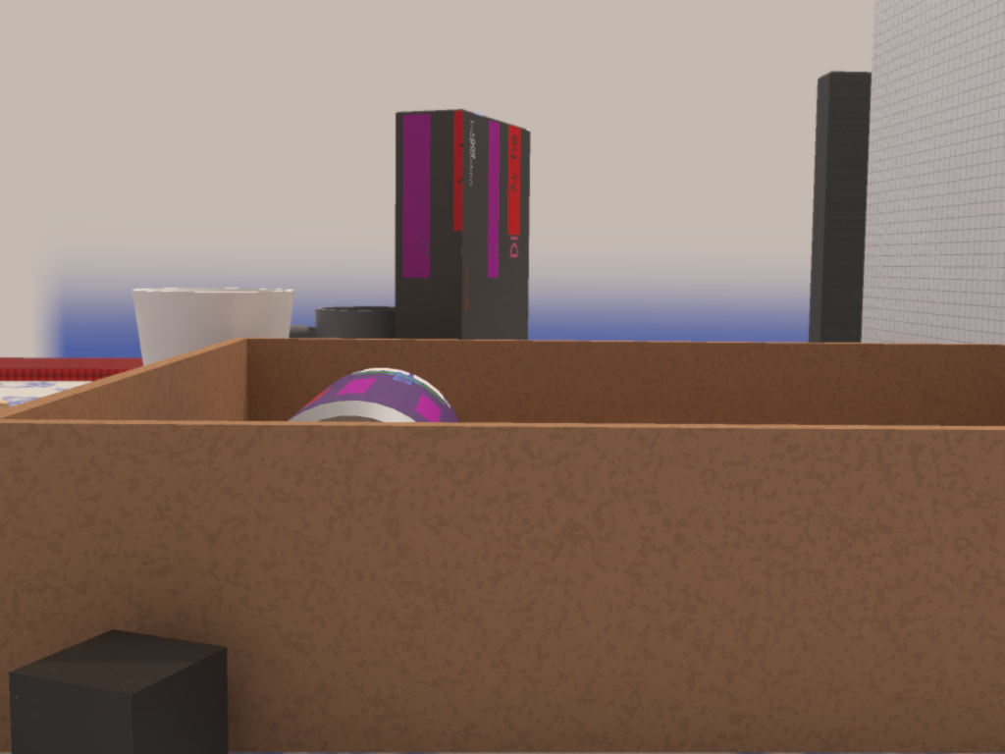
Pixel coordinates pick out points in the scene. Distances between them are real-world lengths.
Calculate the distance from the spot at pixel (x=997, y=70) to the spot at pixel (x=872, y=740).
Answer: 73 centimeters
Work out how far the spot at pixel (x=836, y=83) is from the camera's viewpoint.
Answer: 163 centimeters
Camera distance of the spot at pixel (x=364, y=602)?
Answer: 27 centimeters
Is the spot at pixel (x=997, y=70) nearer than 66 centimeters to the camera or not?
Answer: no
